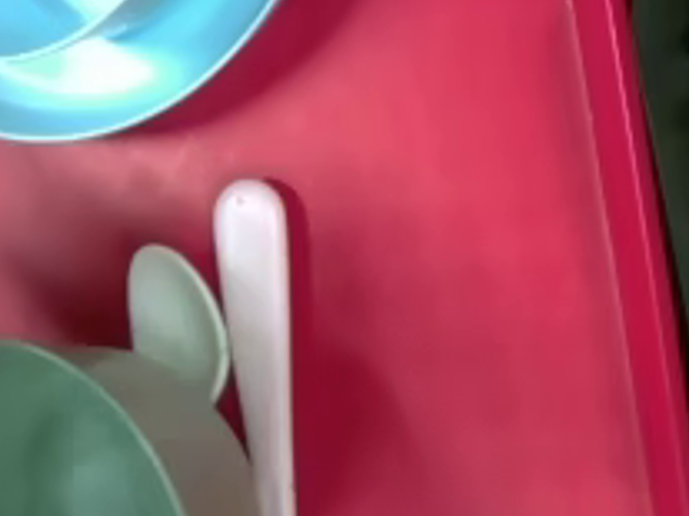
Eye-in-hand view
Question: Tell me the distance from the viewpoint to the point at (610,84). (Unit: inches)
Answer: 10.4 in

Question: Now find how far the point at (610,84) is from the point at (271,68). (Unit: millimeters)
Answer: 99 mm

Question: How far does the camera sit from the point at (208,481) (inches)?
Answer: 11.6 in

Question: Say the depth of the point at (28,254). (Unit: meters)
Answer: 0.353 m

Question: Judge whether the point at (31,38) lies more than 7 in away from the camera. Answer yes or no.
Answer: yes

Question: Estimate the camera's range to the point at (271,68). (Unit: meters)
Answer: 0.311 m

